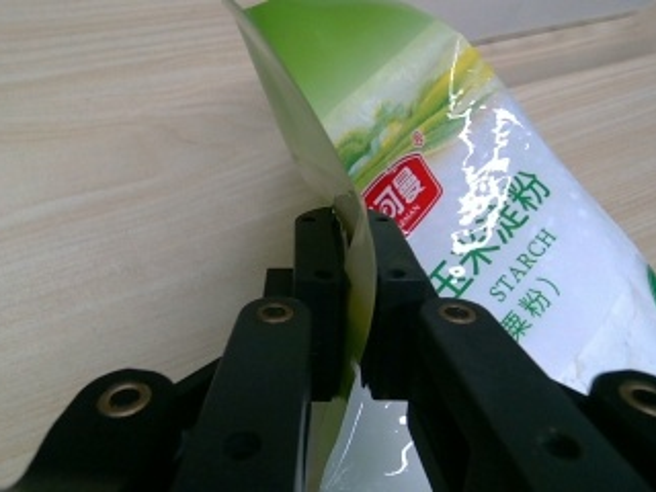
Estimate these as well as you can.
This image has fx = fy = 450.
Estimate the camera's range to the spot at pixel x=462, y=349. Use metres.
About 0.067m
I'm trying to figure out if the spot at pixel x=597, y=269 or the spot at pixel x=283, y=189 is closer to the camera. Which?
The spot at pixel x=597, y=269
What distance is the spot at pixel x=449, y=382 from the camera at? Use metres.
About 0.064m
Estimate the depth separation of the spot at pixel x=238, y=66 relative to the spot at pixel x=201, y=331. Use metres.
About 0.053m
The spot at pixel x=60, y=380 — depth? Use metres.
About 0.136m
